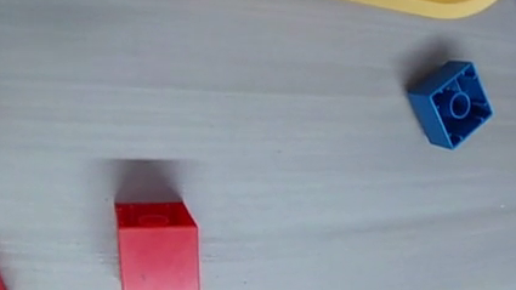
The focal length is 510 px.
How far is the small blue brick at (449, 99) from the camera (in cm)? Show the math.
Real span ~ 3.7 cm
Endpoints: (435, 71), (468, 136)
Apparent span = sqrt((468 - 435)**2 + (136 - 71)**2) = 73 px
Depth = focal length * real span / apparent span = 510 * 3.7 / 73 = 25.8 cm
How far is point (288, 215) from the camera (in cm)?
23.6
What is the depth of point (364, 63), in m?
0.25
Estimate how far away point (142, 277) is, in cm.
17.7
